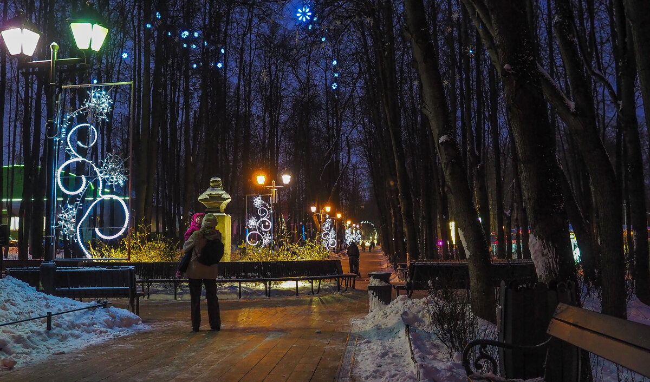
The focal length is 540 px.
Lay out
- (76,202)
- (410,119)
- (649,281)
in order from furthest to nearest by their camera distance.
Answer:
(410,119)
(76,202)
(649,281)

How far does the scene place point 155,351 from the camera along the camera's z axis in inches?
269

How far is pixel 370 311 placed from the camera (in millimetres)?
10336

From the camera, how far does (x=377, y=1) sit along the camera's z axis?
65.1 feet

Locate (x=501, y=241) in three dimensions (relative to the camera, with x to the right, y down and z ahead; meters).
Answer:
(7.50, 2.15, 22.95)

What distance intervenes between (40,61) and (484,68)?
18.8m

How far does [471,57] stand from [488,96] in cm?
440

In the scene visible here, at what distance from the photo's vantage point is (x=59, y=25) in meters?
22.8

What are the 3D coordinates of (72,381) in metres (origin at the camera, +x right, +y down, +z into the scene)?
(-2.47, 1.86, 5.30)

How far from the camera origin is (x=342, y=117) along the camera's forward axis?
3431 cm

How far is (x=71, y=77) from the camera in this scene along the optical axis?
21828 mm

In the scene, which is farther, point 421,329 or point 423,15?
point 423,15

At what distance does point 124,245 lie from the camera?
1786 centimetres

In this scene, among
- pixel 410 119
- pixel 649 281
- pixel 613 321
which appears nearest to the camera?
pixel 613 321

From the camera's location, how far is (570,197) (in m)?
11.9

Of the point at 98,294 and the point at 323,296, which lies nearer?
the point at 98,294

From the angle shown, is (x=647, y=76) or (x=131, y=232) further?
(x=131, y=232)

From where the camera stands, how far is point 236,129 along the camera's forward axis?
2594 cm

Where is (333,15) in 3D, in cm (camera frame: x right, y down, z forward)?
(27, -531, 1634)

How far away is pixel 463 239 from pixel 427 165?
1508 cm

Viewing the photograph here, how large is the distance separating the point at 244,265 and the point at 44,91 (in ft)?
47.6

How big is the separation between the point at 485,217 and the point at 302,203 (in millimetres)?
34327

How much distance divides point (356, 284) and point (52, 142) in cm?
1221
